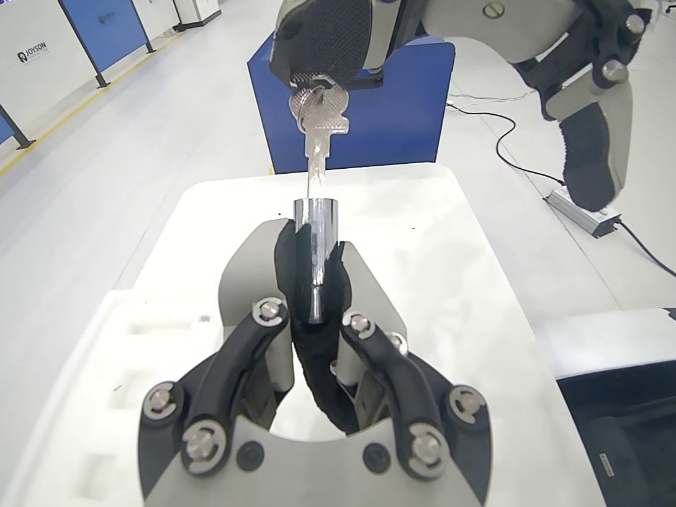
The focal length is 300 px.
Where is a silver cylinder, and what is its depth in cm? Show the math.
Pixel: (315, 216)
Edge pixels: (315, 198), (315, 323)
Span in pixels = 323 − 198 = 125 px
Actual span ≈ 4.8 cm
Depth = focal length × actual span ÷ span in pixels = 300 × 4.8 ÷ 125 = 11.5 cm
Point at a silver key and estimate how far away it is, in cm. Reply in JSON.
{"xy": [317, 107], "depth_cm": 13.2}
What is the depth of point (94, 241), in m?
1.543
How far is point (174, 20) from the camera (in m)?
4.750
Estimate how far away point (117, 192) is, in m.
1.825
